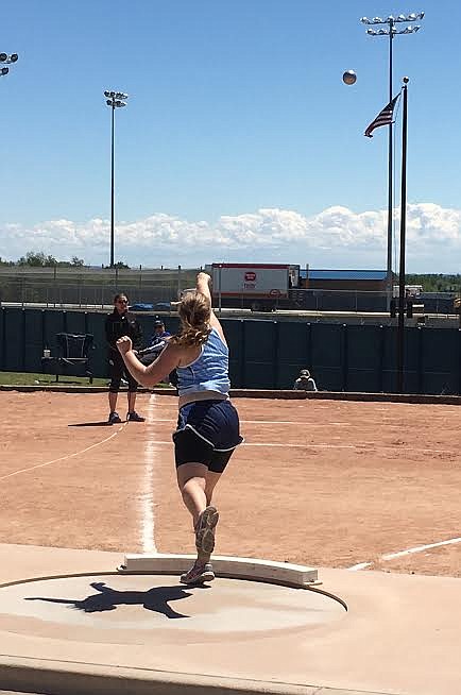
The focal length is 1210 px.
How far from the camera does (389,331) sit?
33.6 m

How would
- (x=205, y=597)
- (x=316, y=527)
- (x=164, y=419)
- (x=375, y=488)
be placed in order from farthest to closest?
(x=164, y=419), (x=375, y=488), (x=316, y=527), (x=205, y=597)

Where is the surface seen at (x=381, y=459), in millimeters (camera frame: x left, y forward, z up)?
(-1735, 13859, -1284)

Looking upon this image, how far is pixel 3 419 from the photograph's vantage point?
57.5ft

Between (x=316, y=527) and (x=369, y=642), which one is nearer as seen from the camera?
(x=369, y=642)

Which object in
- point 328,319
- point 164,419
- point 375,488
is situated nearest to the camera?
point 375,488

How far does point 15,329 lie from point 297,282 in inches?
1475

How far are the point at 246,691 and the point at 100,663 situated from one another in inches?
29.2

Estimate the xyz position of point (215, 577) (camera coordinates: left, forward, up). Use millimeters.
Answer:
(93, 7301, -1388)

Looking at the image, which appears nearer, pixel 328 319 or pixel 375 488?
pixel 375 488

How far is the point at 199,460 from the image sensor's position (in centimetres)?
689

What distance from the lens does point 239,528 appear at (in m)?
9.63

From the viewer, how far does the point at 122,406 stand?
1909 centimetres

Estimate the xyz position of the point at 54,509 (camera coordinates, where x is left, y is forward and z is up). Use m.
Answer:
(1.51, 10.37, -1.39)

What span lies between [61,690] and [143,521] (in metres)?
4.45

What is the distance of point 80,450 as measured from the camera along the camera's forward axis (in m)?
14.2

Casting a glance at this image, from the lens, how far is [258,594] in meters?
6.98

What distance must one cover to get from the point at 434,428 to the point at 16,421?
19.4 ft

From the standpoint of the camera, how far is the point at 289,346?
34.4 m

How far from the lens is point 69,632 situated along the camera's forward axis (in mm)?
6168

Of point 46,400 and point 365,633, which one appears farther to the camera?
point 46,400

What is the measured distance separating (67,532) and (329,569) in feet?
8.27

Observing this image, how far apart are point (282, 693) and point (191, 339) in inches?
90.9
